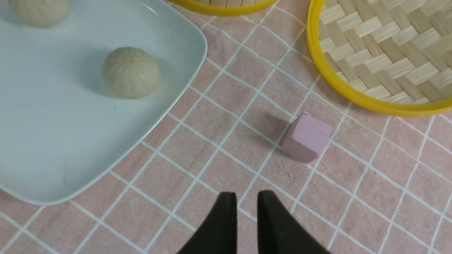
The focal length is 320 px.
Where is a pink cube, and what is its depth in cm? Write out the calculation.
Pixel: (305, 142)
Edges: (295, 158), (317, 119)
Size in pixels = √((317 − 295)² + (158 − 119)²) = 45 px
Actual size ≈ 4.7 cm
Depth = focal length × actual size / size in pixels = 320 × 4.7 / 45 = 33.4 cm
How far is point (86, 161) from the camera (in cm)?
29.6
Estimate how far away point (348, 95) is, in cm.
36.3
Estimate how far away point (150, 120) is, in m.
0.32
